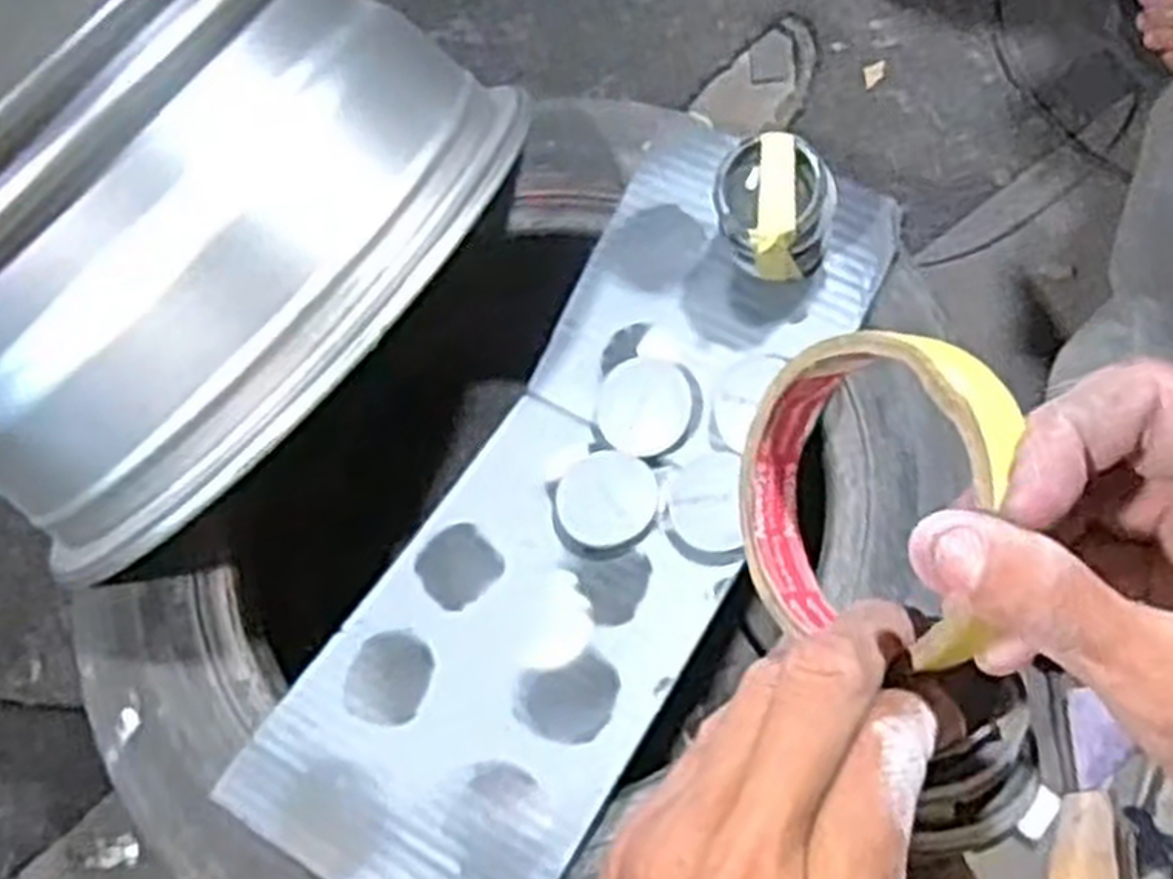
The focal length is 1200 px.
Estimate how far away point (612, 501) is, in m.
0.693
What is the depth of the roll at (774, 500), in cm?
30.9
